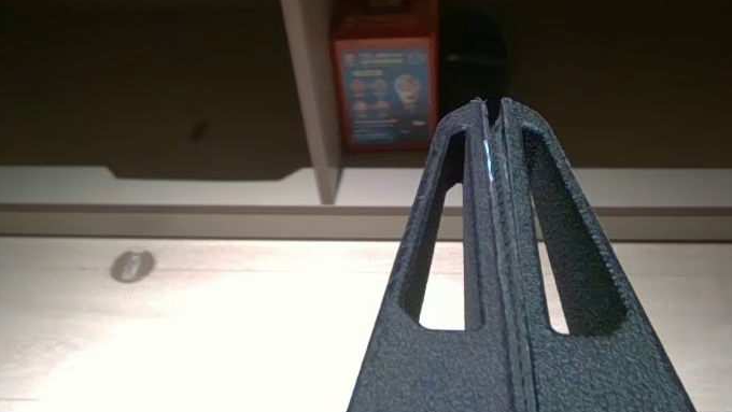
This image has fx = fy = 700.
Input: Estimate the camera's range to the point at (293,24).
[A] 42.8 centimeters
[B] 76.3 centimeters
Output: B
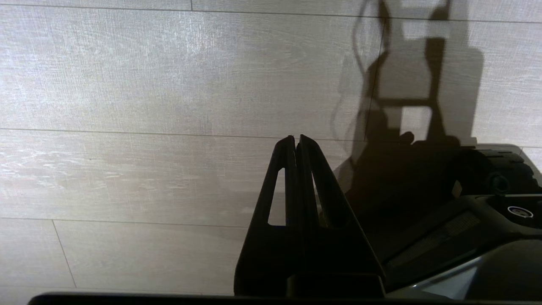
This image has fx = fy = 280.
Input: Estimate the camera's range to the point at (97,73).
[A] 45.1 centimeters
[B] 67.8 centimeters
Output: A
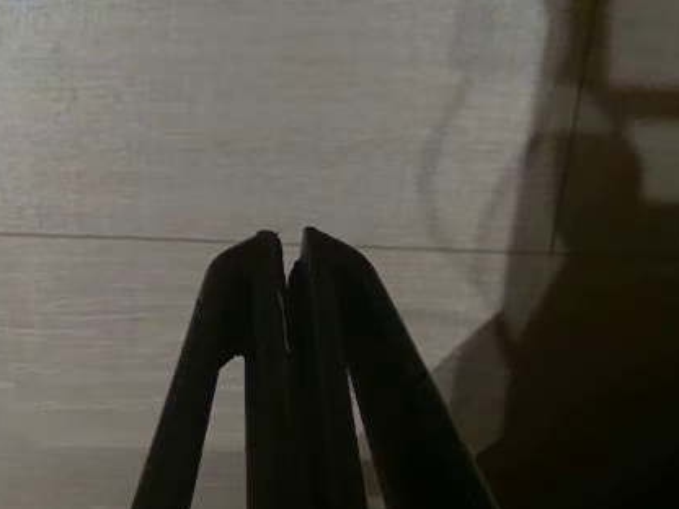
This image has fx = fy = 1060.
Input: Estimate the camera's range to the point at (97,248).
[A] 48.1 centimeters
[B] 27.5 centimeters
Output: A
